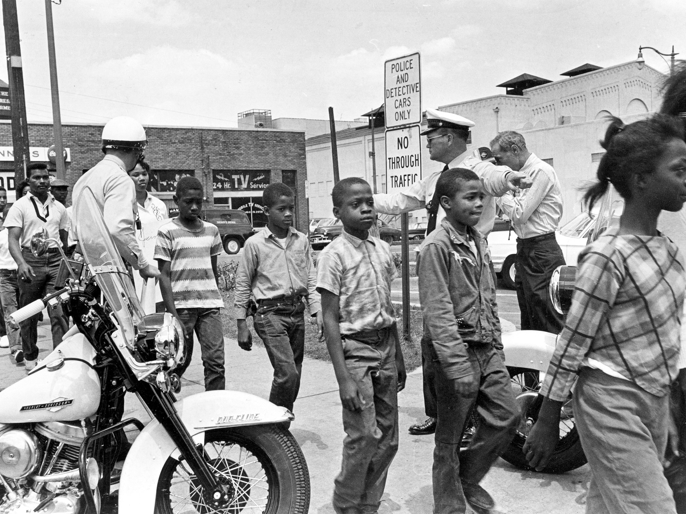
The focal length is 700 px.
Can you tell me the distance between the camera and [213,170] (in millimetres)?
33625

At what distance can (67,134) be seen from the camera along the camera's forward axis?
29.7 metres

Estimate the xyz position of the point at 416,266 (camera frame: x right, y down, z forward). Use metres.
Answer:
(0.36, 0.05, 3.43)

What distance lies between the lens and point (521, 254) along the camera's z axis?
197 inches

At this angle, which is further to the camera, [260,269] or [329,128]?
[329,128]

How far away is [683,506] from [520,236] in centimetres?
289

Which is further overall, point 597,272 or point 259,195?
point 259,195

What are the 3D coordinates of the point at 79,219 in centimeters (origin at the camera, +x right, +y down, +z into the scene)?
(-116, -17, 305)

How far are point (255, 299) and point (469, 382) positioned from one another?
6.15 feet

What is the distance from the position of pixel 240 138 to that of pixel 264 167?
6.07ft

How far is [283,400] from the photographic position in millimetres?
4432

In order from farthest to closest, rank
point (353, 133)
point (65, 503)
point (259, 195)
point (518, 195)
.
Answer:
point (353, 133)
point (259, 195)
point (518, 195)
point (65, 503)

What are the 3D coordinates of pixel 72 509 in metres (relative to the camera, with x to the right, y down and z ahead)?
(-1.12, 1.05, 2.87)

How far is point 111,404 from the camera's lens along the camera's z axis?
10.3ft

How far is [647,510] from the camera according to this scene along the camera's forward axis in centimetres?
215

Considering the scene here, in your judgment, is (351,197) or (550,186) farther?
(550,186)

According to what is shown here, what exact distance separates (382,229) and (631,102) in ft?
36.6

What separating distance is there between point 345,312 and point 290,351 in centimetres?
123

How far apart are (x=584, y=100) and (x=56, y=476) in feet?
96.4

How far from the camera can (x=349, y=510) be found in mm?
3270

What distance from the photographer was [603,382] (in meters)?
2.26

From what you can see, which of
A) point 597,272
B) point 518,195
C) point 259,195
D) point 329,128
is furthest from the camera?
point 329,128

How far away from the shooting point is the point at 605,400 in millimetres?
2231
